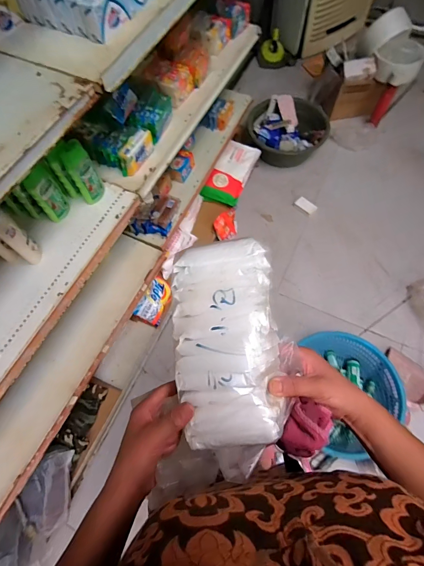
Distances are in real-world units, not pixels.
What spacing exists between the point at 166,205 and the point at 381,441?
0.939 metres

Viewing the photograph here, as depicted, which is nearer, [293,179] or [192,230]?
[192,230]

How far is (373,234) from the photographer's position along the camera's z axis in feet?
5.096

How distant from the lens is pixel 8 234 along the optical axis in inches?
25.75

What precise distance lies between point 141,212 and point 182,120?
1.049 ft

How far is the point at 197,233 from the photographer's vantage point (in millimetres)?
1486

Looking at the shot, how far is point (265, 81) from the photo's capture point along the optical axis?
6.573ft

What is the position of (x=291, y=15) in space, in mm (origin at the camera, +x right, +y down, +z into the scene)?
(486, -1630, 1885)

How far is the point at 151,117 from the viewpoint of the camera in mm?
862

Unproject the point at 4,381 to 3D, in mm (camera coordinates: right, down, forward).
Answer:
(-432, 204, 643)

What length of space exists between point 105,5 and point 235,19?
26.57 inches

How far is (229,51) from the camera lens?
1071 mm

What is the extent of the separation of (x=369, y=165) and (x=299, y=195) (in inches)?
16.60

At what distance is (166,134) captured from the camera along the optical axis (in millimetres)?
920

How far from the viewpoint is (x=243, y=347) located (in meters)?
0.339

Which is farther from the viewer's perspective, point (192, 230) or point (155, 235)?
point (192, 230)

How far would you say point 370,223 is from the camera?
1.568 metres

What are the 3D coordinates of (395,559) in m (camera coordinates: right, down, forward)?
(0.124, 0.186, 0.208)

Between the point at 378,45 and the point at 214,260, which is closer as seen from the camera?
the point at 214,260

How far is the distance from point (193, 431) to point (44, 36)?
79.0 cm

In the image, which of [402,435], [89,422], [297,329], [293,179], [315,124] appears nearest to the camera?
[402,435]

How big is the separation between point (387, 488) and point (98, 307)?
3.193ft

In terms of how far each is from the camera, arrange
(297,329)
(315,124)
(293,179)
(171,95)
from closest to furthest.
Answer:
(171,95) < (297,329) < (293,179) < (315,124)
